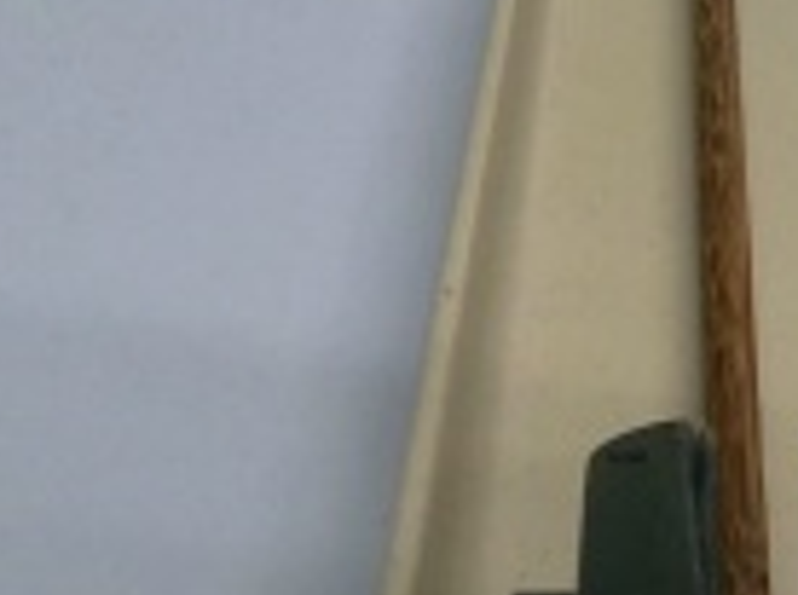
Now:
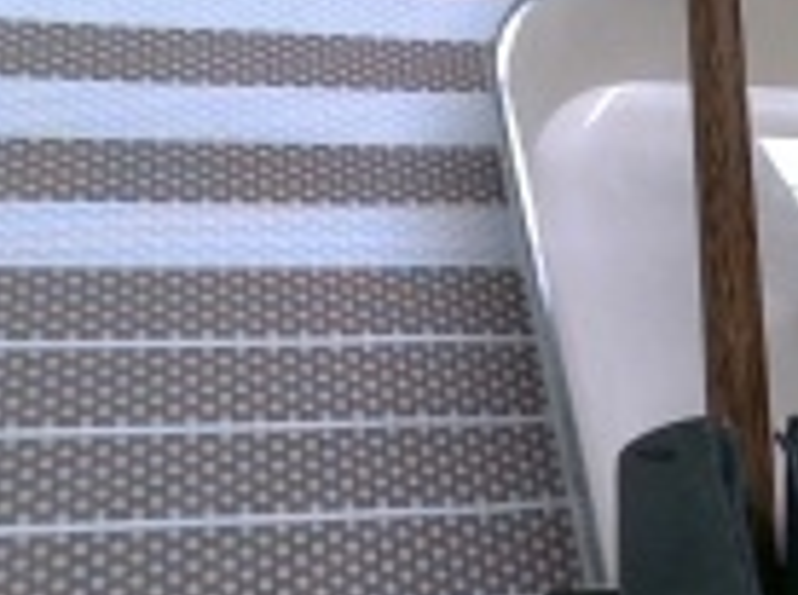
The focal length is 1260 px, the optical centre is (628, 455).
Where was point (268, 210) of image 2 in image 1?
out of view
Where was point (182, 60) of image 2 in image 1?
out of view
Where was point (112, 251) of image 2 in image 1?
out of view
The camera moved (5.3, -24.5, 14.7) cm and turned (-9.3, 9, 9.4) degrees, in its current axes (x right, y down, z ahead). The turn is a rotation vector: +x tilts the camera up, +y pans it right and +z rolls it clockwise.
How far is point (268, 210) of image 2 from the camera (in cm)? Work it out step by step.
In image 1: out of view, so can't triangulate
Estimated depth ≈ 16.9 cm
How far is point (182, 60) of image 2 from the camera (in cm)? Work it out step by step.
In image 1: out of view, so can't triangulate
Estimated depth ≈ 18.1 cm
